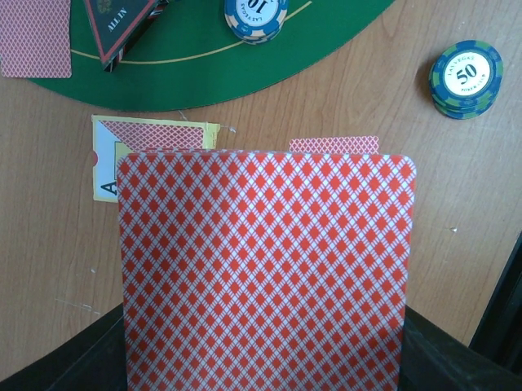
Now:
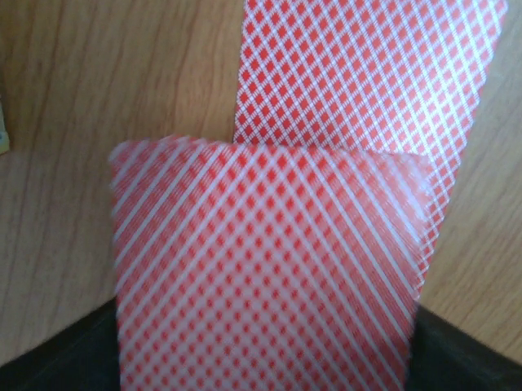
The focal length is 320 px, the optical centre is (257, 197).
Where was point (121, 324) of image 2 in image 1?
moved
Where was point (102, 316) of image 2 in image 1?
on the gripper
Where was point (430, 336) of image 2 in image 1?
on the gripper
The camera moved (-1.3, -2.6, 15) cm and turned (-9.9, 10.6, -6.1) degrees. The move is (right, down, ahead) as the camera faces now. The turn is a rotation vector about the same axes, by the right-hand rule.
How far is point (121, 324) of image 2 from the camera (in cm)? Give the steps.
Match in image 1: it moved, so can't triangulate
Estimated depth ~ 7.1 cm
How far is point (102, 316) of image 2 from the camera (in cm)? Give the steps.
Match in image 1: it moves with the camera, so can't triangulate
Estimated depth ~ 7.2 cm
